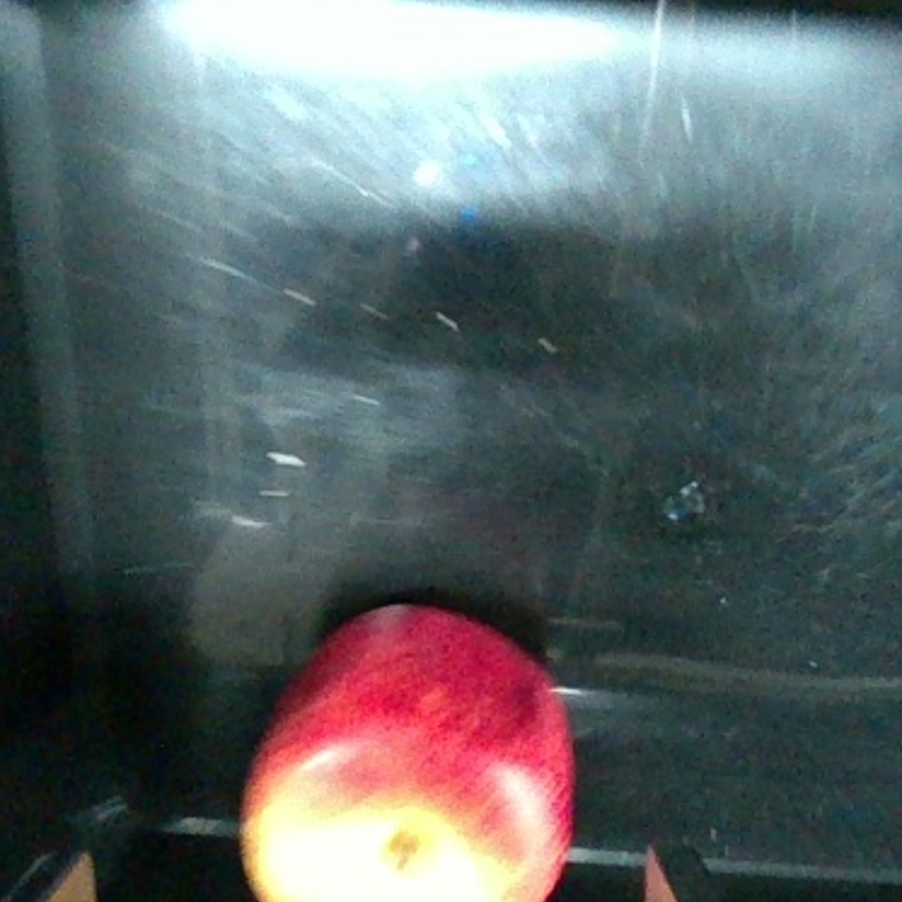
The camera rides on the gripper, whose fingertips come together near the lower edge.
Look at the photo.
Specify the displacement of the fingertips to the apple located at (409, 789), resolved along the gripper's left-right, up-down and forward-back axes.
Right: 0.5 cm, up: 0.1 cm and forward: 3.6 cm.
